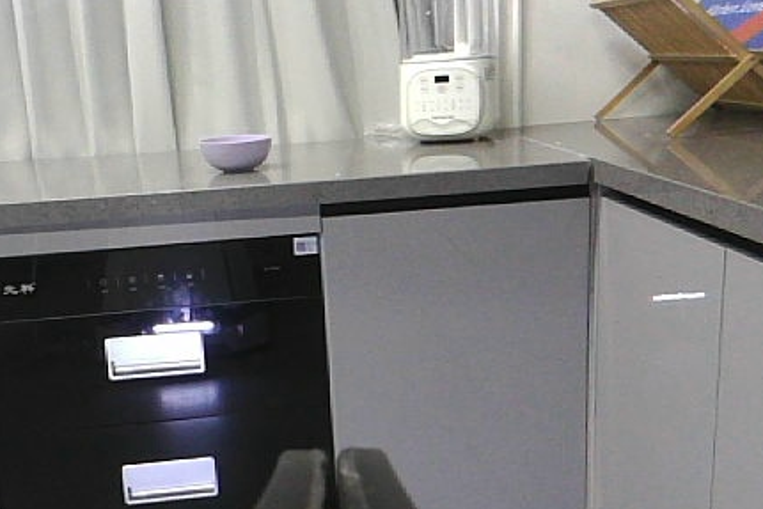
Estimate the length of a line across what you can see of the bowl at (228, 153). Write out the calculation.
Actual size ≈ 11.2 cm
Endpoints: (203, 153), (267, 153)
Size in the image = 267 - 203 = 64 px
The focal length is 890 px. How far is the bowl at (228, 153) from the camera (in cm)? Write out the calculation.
Distance from the camera = focal length × actual size / size in the image = 890 × 11.2 / 64 = 155.8 cm
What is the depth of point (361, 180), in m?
1.439
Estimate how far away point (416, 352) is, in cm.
154.6
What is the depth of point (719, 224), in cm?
108.0
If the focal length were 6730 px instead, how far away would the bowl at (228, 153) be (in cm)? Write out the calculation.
Distance from the camera = focal length × actual size / size in the image = 6730 × 11.2 / 64 = 1177.8 cm
